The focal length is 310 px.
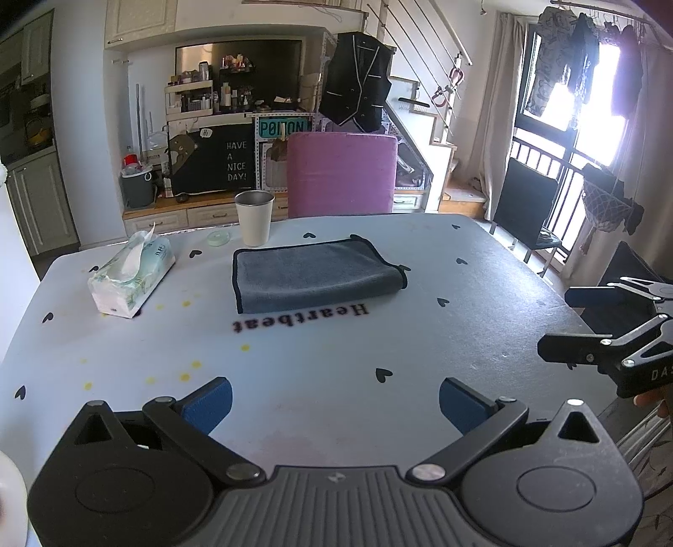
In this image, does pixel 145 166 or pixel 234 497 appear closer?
pixel 234 497

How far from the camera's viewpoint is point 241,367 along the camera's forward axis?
16.30 inches

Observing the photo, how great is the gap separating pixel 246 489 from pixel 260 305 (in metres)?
0.444

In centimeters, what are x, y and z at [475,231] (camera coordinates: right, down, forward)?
(40.7, -22.0, 82.9)

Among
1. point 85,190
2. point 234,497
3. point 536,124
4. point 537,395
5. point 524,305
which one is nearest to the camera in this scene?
point 234,497

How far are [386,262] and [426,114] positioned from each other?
2.058 m

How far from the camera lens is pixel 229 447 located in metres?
0.325

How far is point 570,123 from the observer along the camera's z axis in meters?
1.774

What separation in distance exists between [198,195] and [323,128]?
1.010 meters

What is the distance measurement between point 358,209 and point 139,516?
2.209m

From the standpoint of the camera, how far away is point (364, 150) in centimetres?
188.6

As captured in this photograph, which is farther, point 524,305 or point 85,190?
point 85,190

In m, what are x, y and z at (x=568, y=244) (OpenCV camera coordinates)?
(2.060, -0.556, 2.183)

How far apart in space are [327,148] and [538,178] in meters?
1.312

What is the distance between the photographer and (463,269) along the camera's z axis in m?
0.658

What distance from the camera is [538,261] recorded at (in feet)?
7.117

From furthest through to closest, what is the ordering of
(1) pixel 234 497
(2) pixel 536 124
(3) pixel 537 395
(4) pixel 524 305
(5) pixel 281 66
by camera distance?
1. (2) pixel 536 124
2. (5) pixel 281 66
3. (4) pixel 524 305
4. (3) pixel 537 395
5. (1) pixel 234 497

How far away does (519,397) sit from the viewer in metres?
0.406

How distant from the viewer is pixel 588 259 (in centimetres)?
189.5

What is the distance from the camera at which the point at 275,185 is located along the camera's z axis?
2094 mm

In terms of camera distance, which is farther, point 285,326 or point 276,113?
point 276,113

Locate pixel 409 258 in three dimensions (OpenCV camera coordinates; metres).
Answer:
(0.161, -0.106, 0.669)

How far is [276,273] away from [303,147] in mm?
1501
